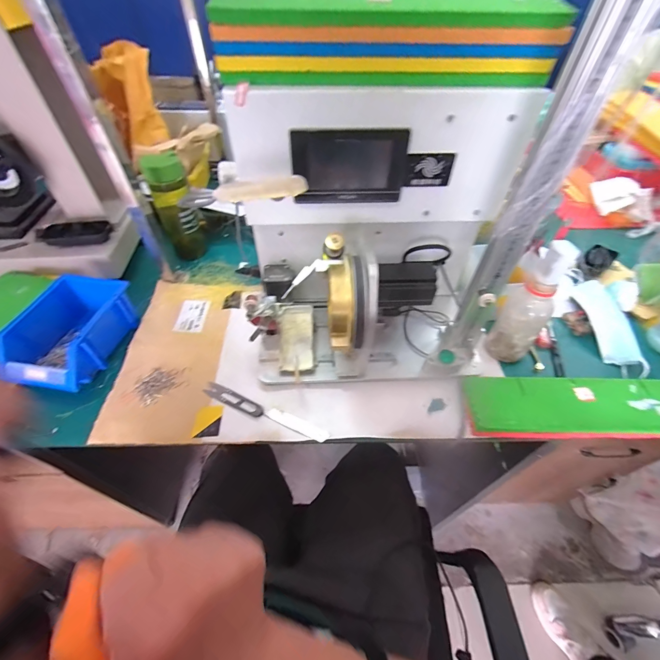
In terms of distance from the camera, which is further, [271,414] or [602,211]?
[602,211]

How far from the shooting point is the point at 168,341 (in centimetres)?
56.3

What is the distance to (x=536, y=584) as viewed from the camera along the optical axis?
35.88 inches

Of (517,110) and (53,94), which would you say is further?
(53,94)

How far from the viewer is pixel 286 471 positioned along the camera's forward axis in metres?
1.09

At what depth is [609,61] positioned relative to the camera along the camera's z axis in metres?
0.25

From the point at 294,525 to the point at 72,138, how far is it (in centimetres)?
84.6

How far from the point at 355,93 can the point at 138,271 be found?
0.56m

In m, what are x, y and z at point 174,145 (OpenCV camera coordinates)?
(-0.363, -0.431, 0.762)

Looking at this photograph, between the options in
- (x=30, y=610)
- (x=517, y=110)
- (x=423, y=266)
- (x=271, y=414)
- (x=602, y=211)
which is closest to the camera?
(x=30, y=610)

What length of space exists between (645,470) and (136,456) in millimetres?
1191

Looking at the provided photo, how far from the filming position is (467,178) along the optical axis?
414mm

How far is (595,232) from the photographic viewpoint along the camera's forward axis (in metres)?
0.83

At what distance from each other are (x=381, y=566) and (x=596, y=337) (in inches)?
20.44

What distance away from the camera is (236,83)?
32.8cm

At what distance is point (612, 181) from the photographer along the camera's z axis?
34.18 inches

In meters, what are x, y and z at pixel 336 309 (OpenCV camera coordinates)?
(0.007, -0.023, 0.373)

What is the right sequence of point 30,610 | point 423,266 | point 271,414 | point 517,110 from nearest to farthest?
point 30,610
point 517,110
point 271,414
point 423,266

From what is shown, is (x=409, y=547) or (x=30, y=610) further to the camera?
(x=409, y=547)

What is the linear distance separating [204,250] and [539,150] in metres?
0.65

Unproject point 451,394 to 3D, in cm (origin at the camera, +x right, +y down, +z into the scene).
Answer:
(18.4, 9.8, 49.3)

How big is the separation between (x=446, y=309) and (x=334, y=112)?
0.38 m

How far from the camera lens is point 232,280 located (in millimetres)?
665
